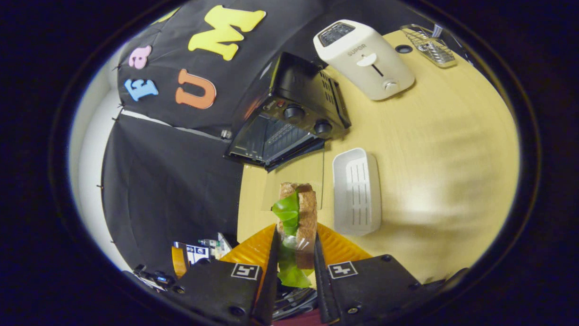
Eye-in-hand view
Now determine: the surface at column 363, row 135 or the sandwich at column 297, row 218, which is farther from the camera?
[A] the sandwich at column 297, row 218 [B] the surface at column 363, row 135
[B] the surface at column 363, row 135
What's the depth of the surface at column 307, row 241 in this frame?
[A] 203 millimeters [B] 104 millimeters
[B] 104 millimeters
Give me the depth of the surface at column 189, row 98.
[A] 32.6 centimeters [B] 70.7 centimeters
[B] 70.7 centimeters
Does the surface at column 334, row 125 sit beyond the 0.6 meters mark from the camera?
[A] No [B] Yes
[A] No
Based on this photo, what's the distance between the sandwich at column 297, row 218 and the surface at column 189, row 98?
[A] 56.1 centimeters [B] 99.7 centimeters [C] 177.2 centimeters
[B] 99.7 centimeters
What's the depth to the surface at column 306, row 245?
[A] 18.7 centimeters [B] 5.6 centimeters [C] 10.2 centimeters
[C] 10.2 centimeters
